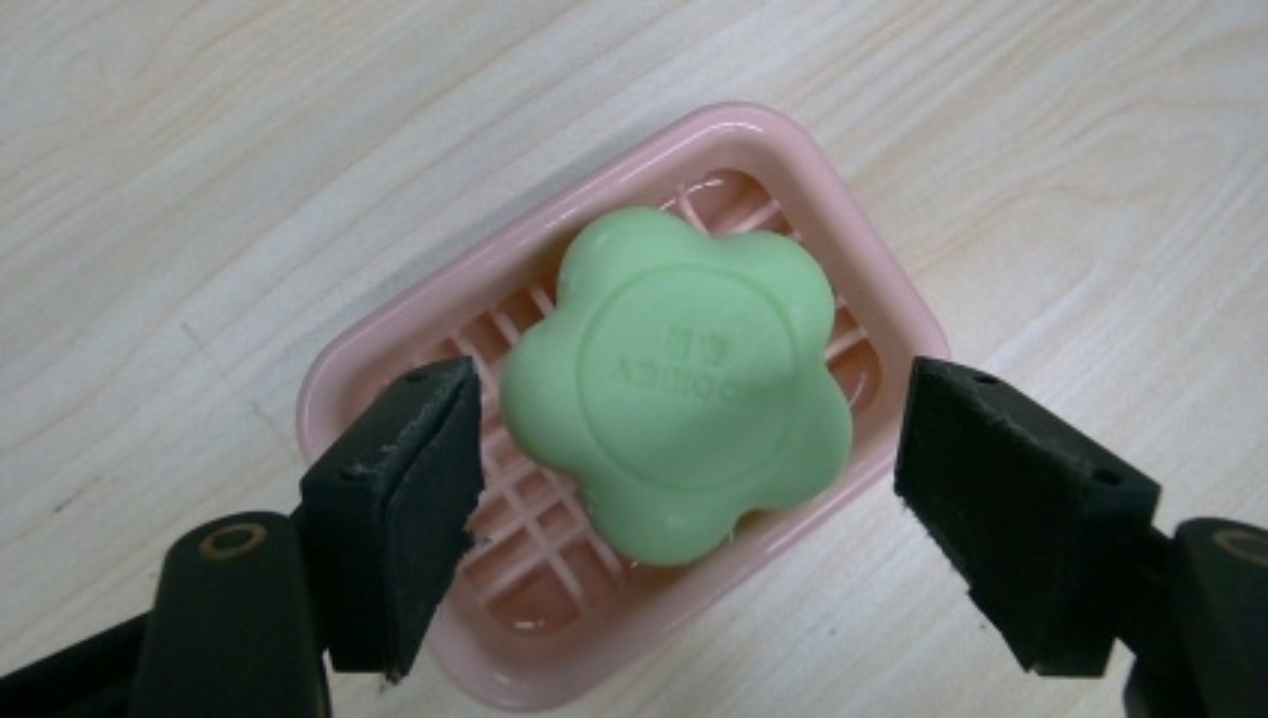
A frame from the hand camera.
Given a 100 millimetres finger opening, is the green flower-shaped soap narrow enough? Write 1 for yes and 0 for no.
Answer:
1
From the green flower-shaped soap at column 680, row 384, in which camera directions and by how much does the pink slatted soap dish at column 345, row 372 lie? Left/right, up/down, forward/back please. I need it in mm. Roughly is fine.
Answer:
67 millimetres left, 2 millimetres up, 19 millimetres forward
